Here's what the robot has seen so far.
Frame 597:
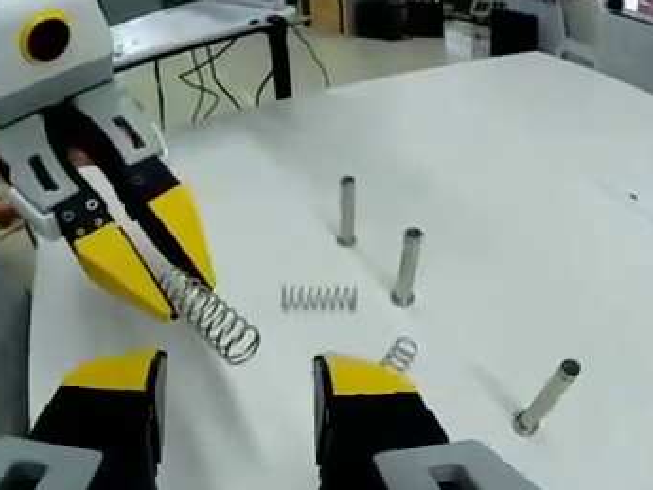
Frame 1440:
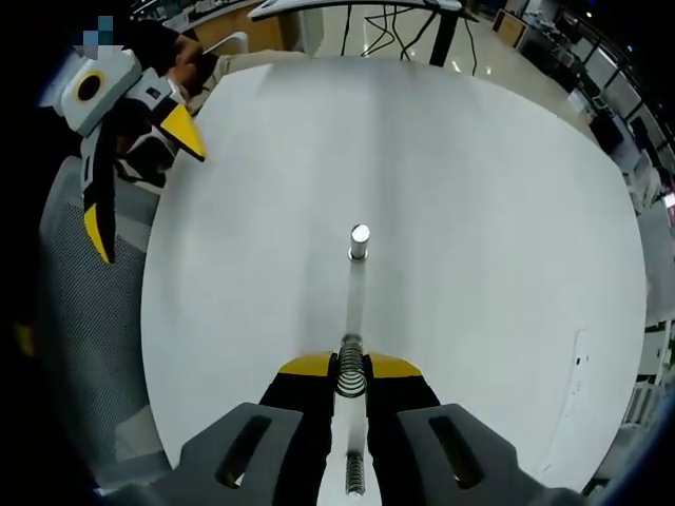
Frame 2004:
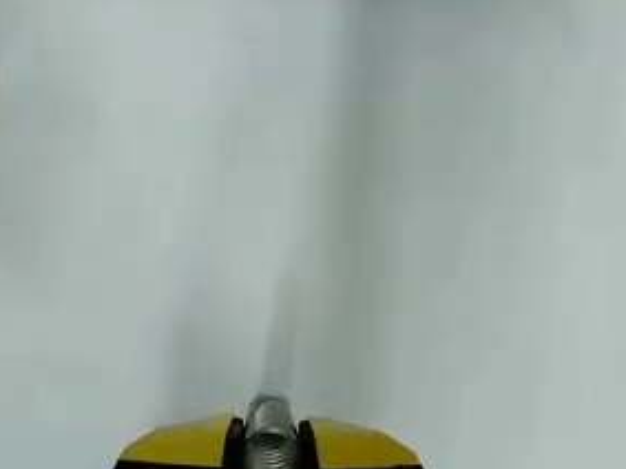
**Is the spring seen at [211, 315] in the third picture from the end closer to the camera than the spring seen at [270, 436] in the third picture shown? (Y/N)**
N

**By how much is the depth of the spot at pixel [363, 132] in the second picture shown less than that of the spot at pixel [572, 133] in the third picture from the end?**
0.281 meters

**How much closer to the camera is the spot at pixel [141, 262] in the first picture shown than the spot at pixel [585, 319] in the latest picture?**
0.071 meters

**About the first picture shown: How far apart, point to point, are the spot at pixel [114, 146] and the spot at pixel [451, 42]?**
Around 5.100 meters

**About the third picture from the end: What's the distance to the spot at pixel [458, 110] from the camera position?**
Around 0.565 meters

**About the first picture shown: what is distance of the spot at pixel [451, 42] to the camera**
Around 4.350 meters

